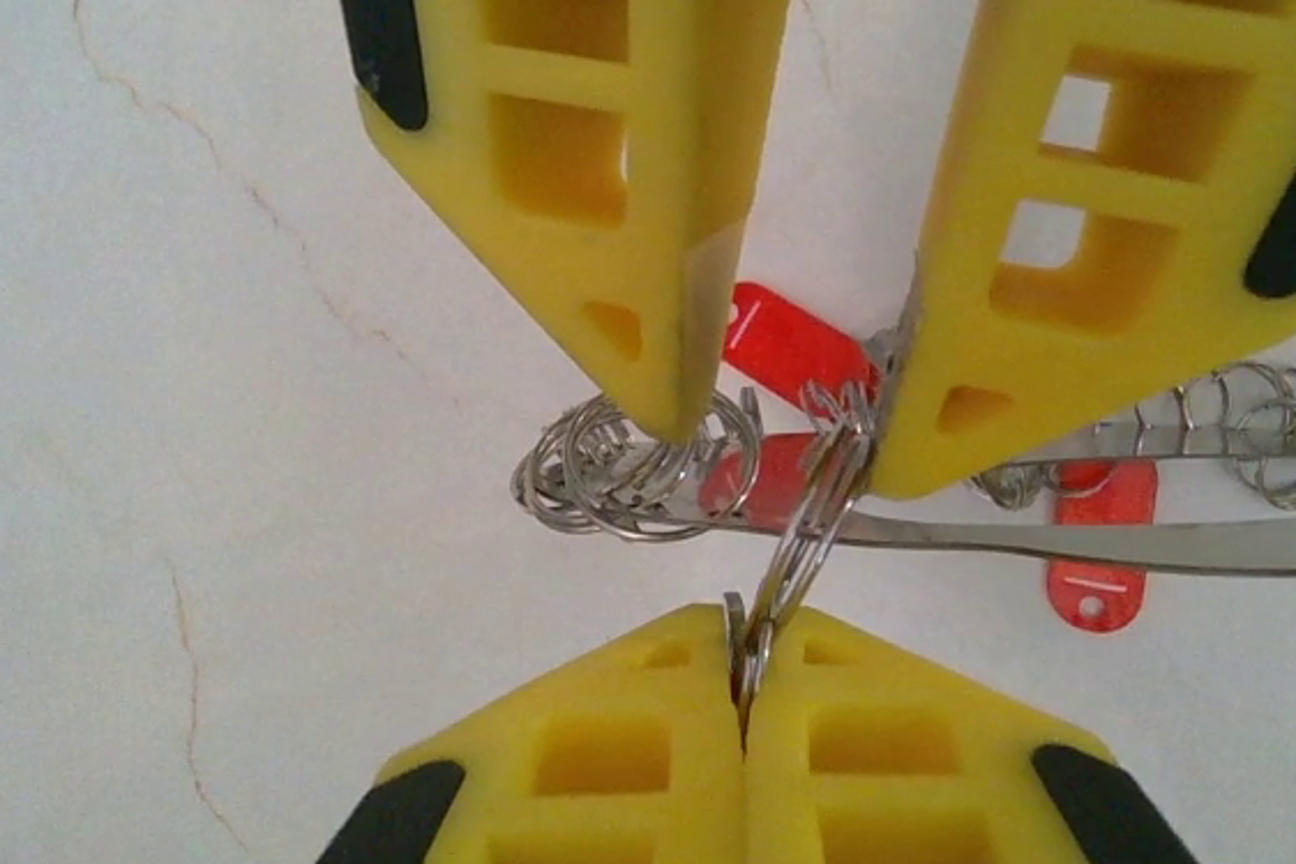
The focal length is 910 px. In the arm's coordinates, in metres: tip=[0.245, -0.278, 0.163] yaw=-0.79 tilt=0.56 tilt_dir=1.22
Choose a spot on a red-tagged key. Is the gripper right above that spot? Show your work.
Red-tagged key: pixel (785, 346)
Where the gripper would land: (892, 481)
Error right in the picture ≈ -0.025 m
Error up in the picture ≈ 0.035 m
Picture right, in the arm's axes = (cos(yaw), sin(yaw)) = (cos(-0.79), sin(-0.79)) = (0.704, -0.710)
Picture up, in the arm's axes = (-sin(yaw), cos(yaw)) = (0.710, 0.704)
Move = error right × picture right + error up × picture up = -0.025 × (0.704, -0.710) + 0.035 × (0.710, 0.704) = (0.007, 0.042) m
New position = tip + move = (0.245, -0.278) + (0.007, 0.042) = (0.252, -0.236) m
Length of the move = √(0.007² + 0.042²) = 0.043 m
Lined up (within 0.02 m)? 0.043 ≥ 0.02, so no
